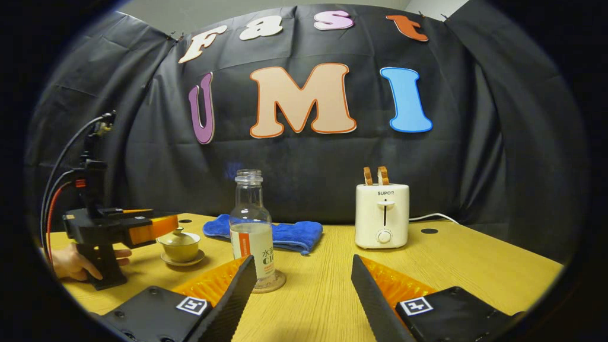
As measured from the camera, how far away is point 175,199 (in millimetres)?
795

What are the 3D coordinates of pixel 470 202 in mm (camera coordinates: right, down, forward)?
(681, 138, 545)

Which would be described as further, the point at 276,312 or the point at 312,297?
the point at 312,297

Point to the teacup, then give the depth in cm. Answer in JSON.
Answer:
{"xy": [179, 245], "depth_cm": 27.5}

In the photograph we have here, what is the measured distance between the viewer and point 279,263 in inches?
14.23

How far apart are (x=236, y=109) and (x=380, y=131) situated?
1.880ft

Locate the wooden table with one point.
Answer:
(461, 261)

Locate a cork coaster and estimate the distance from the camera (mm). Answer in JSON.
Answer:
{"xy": [278, 284], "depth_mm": 264}

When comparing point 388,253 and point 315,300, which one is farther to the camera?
point 388,253

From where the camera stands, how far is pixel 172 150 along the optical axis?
794mm

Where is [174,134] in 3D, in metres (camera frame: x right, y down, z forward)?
(-0.665, -0.215, 0.793)

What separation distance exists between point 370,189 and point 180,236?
441 millimetres

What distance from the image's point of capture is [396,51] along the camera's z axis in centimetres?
60.7

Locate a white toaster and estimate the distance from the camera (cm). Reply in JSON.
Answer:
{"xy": [382, 216], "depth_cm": 40.7}

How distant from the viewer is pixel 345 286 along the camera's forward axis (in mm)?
258

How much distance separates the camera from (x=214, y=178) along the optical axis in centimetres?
74.1

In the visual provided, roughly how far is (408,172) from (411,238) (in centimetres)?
27.4

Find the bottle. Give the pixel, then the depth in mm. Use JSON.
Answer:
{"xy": [252, 238], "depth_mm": 244}

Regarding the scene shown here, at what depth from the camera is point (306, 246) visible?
16.23 inches

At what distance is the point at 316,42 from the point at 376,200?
777mm

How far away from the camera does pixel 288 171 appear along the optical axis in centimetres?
68.8

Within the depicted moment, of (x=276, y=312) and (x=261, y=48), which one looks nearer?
(x=276, y=312)
